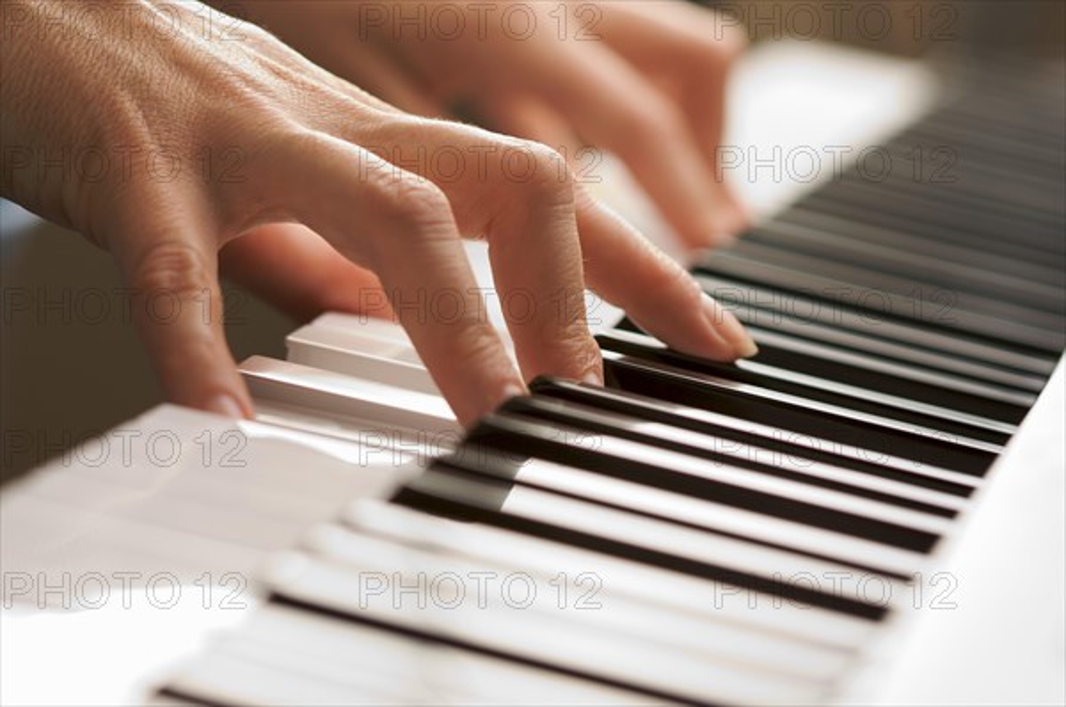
Straight-line distance, the black piano key at (494, 492) to point (128, 363): 207 millimetres.
Weighing point (128, 363) against point (539, 466) for camera distance, the nearer is point (539, 466).
The z-distance from the camera to the black piano key at (494, 492) is 379 millimetres.
The real-world distance between point (1002, 484) and point (869, 270) is approximately 157 millimetres.
Of point (869, 270) and point (1002, 484), the more distant from the viewpoint is point (869, 270).
